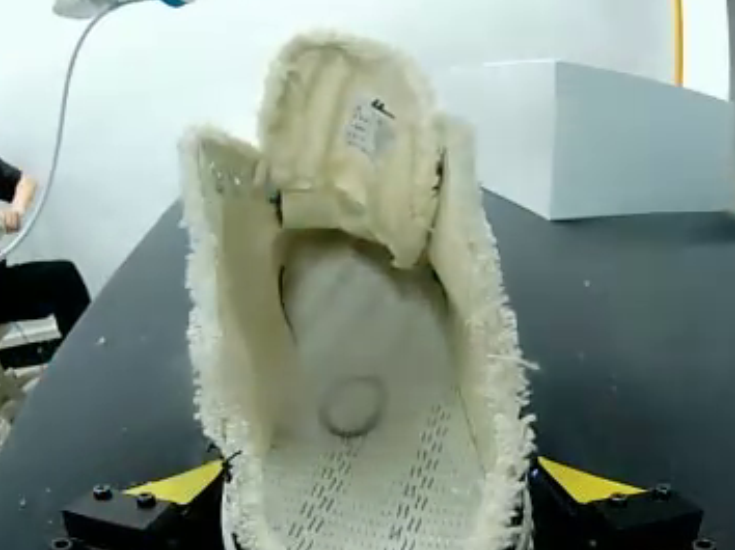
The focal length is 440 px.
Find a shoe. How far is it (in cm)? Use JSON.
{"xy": [358, 360], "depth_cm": 14.4}
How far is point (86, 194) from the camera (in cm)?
132.5
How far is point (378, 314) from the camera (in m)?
0.150
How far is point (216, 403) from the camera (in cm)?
9.1
